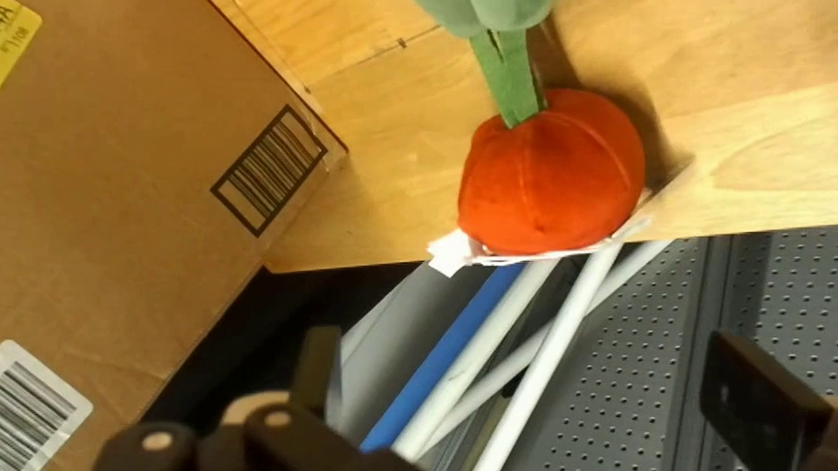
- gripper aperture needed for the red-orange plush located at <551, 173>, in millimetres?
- Best guess: 79 mm.
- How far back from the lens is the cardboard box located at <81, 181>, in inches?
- It's roughly 13.1 in from the lens.
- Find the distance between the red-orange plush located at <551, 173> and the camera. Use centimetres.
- Its depth is about 28.1 cm.
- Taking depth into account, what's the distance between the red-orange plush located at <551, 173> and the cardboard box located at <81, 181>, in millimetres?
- About 226 mm.
